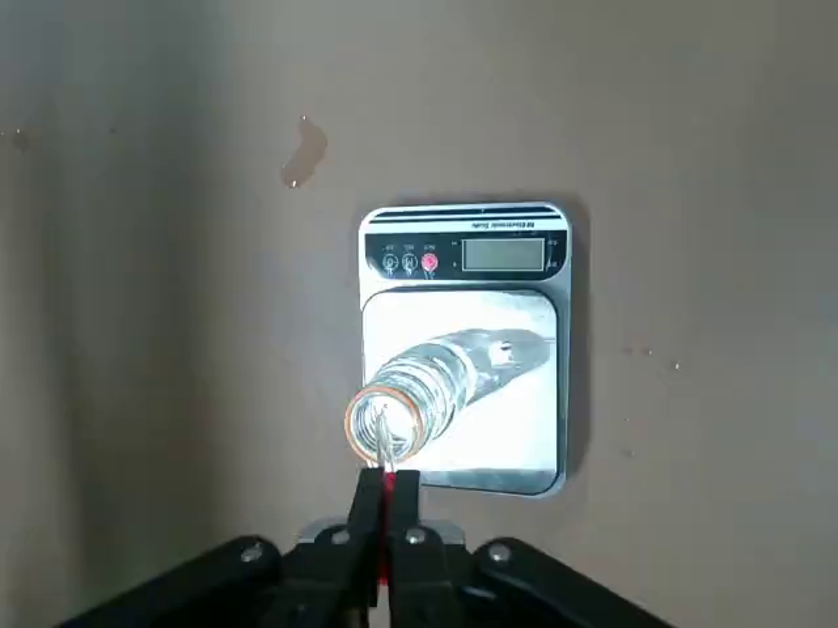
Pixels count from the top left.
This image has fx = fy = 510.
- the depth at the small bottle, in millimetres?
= 257
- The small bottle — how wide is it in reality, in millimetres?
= 48
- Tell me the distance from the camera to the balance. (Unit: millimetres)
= 354
